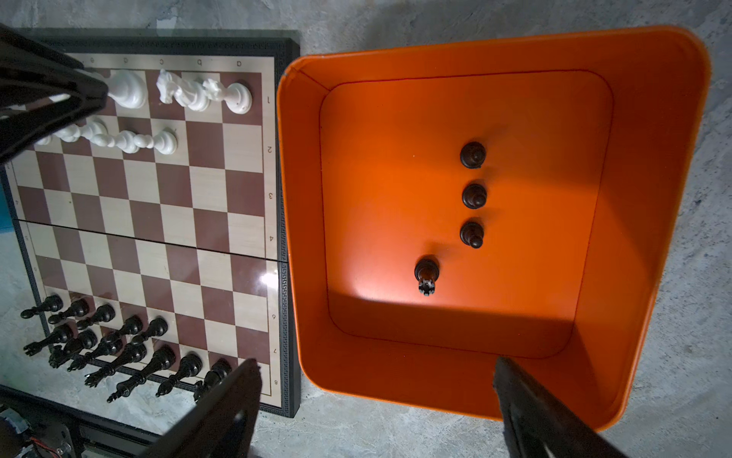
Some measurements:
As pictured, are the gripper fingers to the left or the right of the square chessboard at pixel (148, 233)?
right
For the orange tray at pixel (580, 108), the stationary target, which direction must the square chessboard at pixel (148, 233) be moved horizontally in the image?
right
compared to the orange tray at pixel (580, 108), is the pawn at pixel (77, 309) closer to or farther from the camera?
farther
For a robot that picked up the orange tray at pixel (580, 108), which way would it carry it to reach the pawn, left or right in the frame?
left
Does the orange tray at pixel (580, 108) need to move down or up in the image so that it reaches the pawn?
down
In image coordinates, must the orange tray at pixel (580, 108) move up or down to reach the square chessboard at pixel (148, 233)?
down
